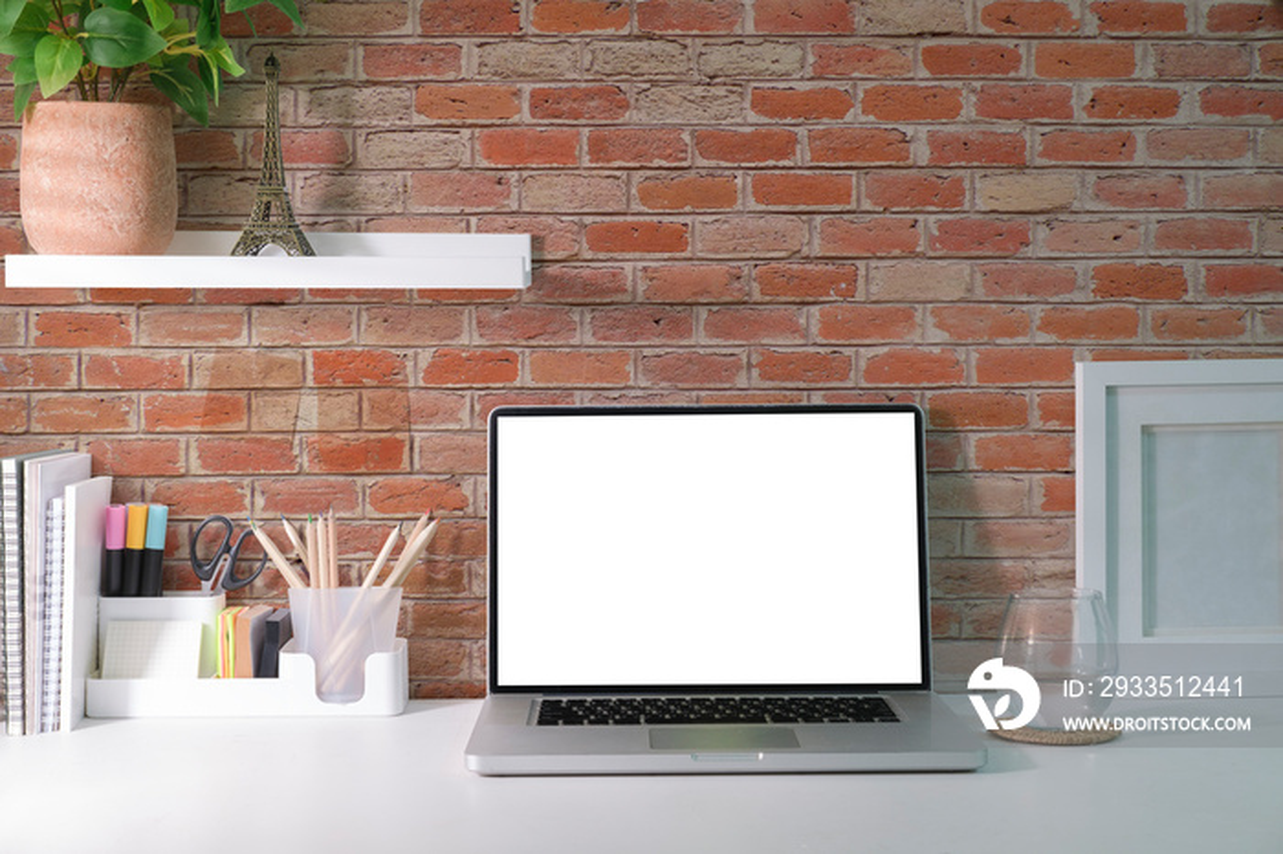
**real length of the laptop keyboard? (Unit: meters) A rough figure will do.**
Estimated 0.3 m.

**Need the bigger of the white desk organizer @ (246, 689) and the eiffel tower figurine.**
Looks like the white desk organizer.

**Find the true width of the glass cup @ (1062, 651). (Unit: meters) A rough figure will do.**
The glass cup @ (1062, 651): about 0.1 m.

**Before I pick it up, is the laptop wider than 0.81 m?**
no

